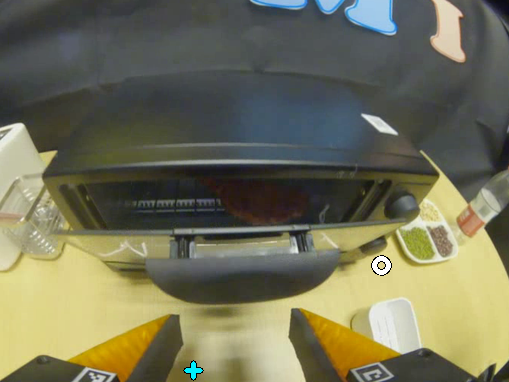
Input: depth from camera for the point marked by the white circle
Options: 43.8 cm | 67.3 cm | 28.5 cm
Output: 28.5 cm
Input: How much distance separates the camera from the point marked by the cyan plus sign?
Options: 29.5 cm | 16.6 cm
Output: 16.6 cm
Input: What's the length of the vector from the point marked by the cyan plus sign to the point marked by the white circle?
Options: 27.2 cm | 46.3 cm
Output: 27.2 cm
